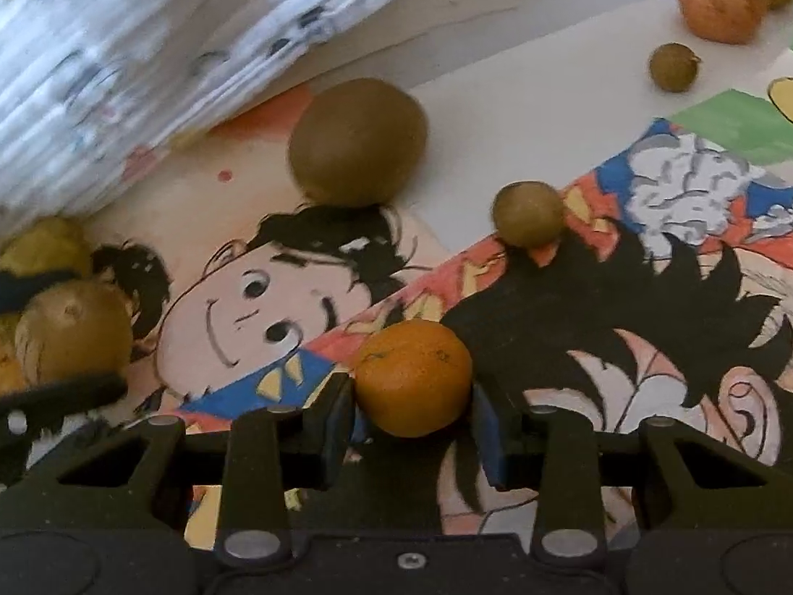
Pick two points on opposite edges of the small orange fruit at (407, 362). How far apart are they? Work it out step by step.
True size ≈ 3.1 cm
Opposite edges: (393, 324), (433, 431)
Size in pixels = √((433 - 393)² + (431 - 324)²) = 114 px
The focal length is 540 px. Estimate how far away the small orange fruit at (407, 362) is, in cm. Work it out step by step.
Distance = focal length · true size / size in pixels = 540 · 3.1 / 114 = 14.7 cm
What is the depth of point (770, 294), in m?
0.168
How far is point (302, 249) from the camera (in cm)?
23.5
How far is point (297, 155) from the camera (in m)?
0.229
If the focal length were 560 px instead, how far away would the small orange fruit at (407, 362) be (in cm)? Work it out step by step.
Distance = focal length · true size / size in pixels = 560 · 3.1 / 114 = 15.2 cm
